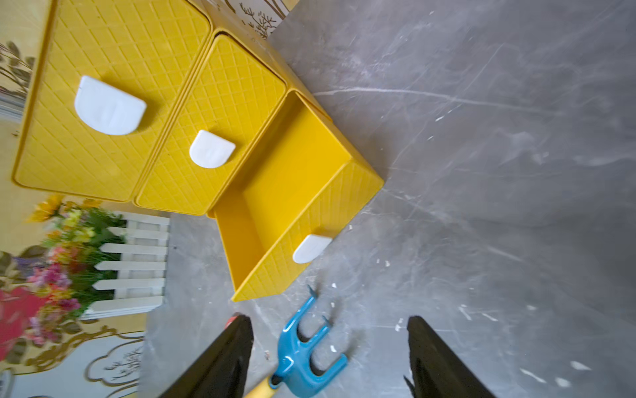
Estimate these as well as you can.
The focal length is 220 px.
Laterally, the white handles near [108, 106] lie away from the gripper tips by 156 mm to the left.
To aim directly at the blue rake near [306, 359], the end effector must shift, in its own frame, down.
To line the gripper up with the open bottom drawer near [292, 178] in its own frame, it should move 46 mm to the left and 24 mm down.
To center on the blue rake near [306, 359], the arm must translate left.
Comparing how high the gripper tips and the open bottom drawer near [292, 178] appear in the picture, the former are lower.
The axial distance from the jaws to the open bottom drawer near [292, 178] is 223 mm.
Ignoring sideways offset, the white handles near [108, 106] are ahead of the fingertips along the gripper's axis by 107 mm.
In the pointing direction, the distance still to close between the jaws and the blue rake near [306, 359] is 76 mm.
